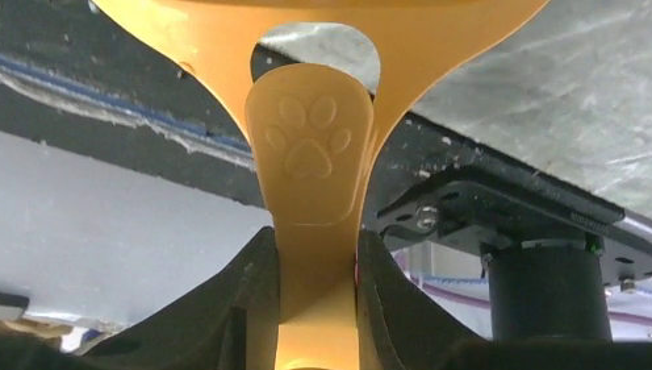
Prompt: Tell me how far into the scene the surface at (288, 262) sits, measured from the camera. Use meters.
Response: 0.126 meters

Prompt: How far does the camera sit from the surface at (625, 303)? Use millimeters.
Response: 447 millimeters

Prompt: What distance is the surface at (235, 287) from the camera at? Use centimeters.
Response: 10.0 centimeters

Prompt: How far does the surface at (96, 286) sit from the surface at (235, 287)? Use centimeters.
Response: 43.6 centimeters

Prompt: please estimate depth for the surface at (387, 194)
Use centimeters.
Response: 30.0 centimeters

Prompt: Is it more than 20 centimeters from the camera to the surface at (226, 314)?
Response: no

